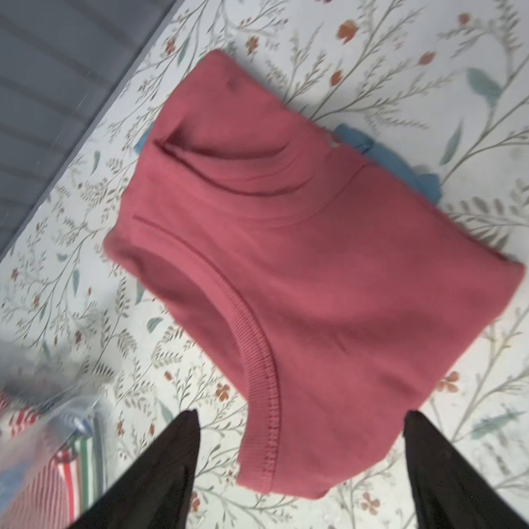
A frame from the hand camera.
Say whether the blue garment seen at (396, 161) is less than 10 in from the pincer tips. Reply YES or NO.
YES
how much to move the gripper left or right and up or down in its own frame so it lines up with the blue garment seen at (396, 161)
right 2.3 in; up 2.2 in
